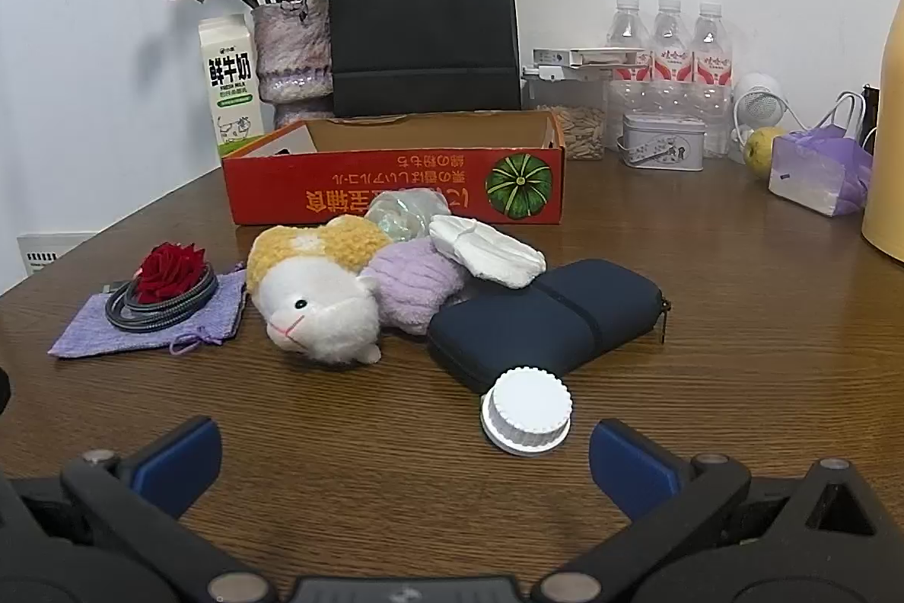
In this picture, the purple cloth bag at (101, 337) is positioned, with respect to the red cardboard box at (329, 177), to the left.
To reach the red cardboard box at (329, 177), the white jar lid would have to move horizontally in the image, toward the left.
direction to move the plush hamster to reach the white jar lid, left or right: right
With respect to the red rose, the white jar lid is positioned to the right in the frame.
